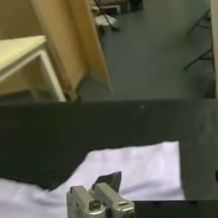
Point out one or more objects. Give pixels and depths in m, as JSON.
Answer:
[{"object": "sleeve", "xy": [141, 167], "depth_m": 0.374}]

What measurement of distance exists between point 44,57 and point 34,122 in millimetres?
786

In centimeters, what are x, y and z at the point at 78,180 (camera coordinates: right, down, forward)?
(-4.4, 10.8, 39.1)

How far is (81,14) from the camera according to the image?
2.263 metres

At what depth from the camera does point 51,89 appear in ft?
4.426

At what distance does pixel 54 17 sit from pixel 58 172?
1.951m

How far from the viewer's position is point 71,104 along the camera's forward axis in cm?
60.0

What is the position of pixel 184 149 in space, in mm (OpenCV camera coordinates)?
(118, 64, 381)

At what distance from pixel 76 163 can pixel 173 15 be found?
412.3cm

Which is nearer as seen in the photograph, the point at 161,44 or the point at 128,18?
the point at 161,44

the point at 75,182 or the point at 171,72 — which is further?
the point at 171,72

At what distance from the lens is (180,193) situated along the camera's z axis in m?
0.317

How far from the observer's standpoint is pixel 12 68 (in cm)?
111.4

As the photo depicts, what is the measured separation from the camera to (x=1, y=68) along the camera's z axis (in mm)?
1051

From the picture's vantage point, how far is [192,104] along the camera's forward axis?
47.0 centimetres

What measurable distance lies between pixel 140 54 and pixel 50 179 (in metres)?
2.709

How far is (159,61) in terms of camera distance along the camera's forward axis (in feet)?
8.918

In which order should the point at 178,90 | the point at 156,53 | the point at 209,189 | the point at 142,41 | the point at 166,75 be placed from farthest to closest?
1. the point at 142,41
2. the point at 156,53
3. the point at 166,75
4. the point at 178,90
5. the point at 209,189
